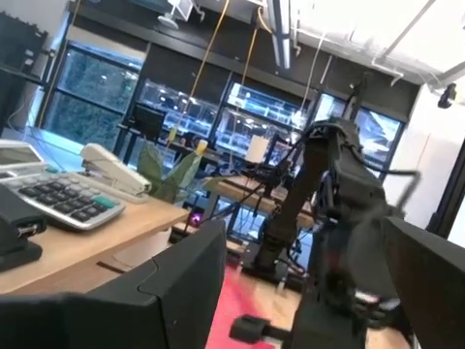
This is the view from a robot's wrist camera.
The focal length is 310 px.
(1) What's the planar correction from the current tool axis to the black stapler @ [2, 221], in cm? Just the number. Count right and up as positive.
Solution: [-20.1, -4.7]
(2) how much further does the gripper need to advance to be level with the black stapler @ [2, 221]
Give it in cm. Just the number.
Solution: 9.5
